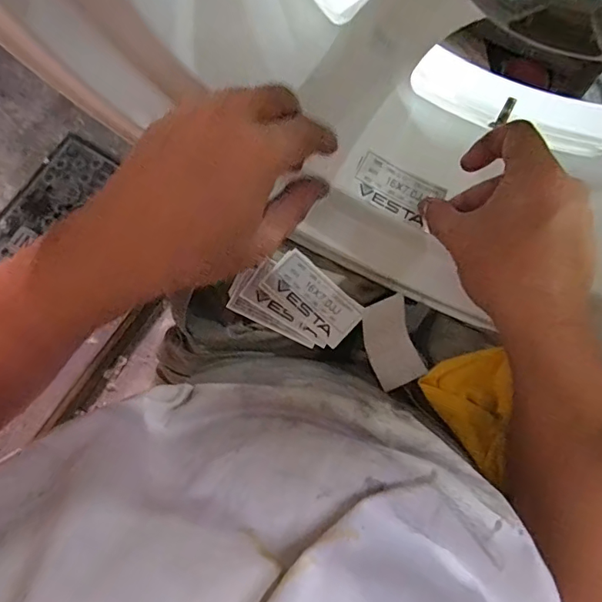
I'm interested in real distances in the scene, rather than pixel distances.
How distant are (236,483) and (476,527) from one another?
0.12 m

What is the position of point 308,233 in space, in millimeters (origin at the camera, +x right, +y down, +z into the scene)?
(6, -53, 380)

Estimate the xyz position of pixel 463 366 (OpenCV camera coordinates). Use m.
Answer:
(0.118, 0.048, 0.352)

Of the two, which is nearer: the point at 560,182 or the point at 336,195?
the point at 560,182

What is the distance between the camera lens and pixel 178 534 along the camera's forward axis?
209 millimetres

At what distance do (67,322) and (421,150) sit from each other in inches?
10.82

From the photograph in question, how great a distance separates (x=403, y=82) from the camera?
0.36 m

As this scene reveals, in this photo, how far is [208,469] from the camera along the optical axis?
25.7 centimetres

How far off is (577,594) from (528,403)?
107 mm

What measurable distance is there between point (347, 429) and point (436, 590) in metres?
0.09

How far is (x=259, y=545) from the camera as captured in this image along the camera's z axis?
227mm

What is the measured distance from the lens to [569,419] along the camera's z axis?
0.877ft

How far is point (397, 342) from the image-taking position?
381 mm

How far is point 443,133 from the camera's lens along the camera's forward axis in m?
0.37

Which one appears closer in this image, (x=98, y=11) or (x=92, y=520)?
(x=92, y=520)

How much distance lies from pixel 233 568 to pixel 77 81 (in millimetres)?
242

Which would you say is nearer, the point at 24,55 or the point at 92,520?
the point at 92,520

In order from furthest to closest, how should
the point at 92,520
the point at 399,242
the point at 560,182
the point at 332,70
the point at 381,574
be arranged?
the point at 399,242 → the point at 332,70 → the point at 560,182 → the point at 381,574 → the point at 92,520

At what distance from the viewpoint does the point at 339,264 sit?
39.0 cm

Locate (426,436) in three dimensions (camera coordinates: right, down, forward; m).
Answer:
(0.072, 0.078, 0.280)

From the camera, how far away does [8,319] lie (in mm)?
255

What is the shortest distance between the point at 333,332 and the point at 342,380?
3.9cm

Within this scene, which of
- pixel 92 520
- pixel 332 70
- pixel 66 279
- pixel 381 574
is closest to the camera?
pixel 92 520
